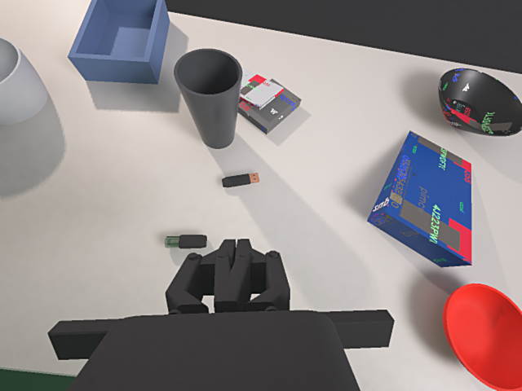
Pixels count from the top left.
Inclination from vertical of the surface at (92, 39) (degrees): 0
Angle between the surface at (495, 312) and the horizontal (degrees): 41
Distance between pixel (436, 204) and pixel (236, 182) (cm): 25
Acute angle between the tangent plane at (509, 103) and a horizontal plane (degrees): 48
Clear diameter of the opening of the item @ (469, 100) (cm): 13
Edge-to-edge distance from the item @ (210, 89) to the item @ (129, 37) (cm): 10
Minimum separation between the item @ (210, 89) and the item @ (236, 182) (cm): 5
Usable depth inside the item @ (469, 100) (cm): 3
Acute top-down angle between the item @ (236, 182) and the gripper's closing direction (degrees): 11
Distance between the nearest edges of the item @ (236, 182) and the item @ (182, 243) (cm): 6
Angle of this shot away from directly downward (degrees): 22
